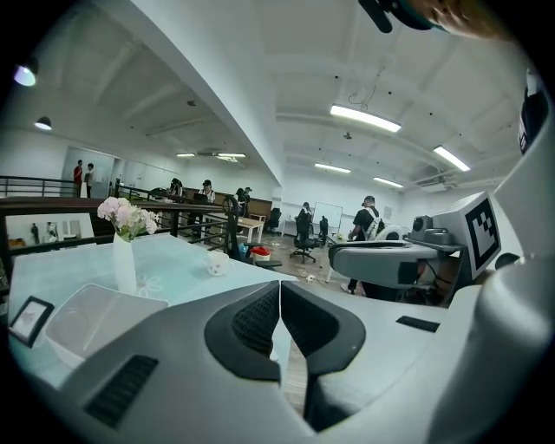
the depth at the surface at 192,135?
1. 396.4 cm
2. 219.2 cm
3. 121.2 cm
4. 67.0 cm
1. 396.4 cm
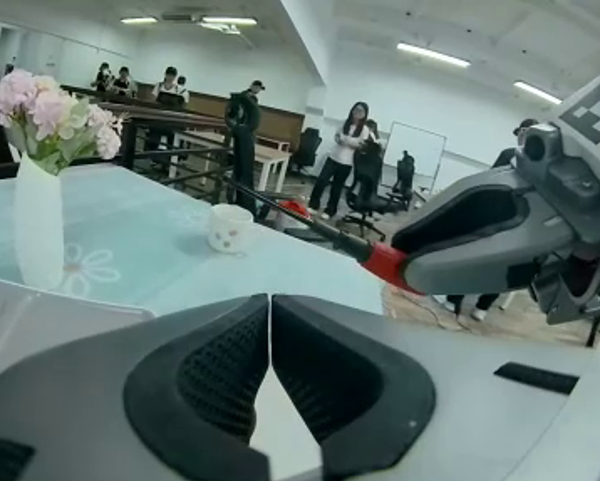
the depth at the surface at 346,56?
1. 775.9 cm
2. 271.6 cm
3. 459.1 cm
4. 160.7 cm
3. 459.1 cm
